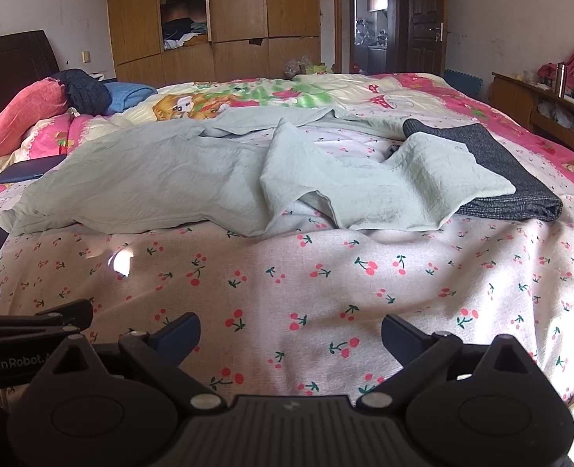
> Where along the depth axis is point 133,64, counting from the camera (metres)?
That's 1.811 metres.
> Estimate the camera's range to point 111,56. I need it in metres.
I'd estimate 1.721 metres.
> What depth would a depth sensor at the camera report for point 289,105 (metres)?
It's 0.638 metres away.
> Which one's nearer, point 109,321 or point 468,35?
It's point 109,321.
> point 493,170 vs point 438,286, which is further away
I think point 493,170.
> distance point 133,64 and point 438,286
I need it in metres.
Roughly 2.533 metres in a straight line.
